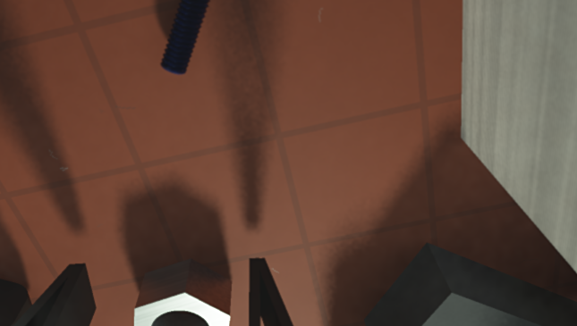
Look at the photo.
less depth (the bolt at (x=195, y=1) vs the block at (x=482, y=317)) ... The bolt
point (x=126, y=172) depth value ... 11.9 centimeters
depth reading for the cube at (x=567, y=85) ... 7.0 centimeters
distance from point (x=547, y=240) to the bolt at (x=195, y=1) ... 12.0 centimeters
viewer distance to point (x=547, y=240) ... 13.9 centimeters
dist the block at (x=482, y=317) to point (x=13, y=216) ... 12.8 centimeters
